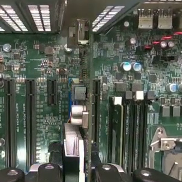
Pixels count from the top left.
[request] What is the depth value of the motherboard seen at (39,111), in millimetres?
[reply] 211 mm.
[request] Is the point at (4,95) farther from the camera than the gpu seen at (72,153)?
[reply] Yes.
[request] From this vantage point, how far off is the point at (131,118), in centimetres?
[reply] 22.3 cm.
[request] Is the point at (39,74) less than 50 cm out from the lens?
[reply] Yes.
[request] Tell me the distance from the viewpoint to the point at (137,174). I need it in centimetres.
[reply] 10.9 cm.
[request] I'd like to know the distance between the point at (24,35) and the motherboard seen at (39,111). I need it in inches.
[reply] 2.9 in.
